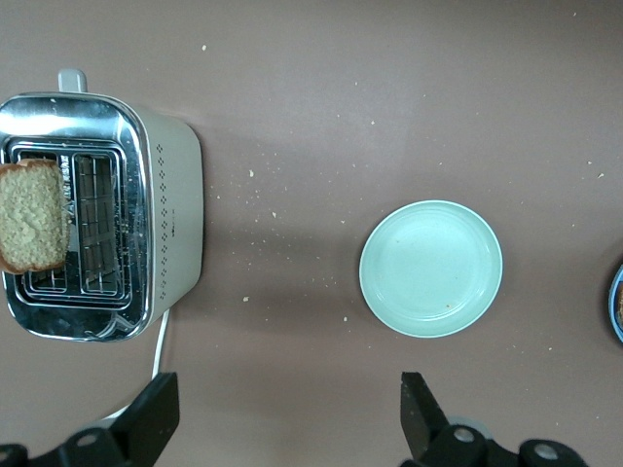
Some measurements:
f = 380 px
the toaster/the crumb-dotted blue plate at [431, 260] closer to camera: toaster
the crumb-dotted blue plate at [431, 260] - width (cm): 20.0
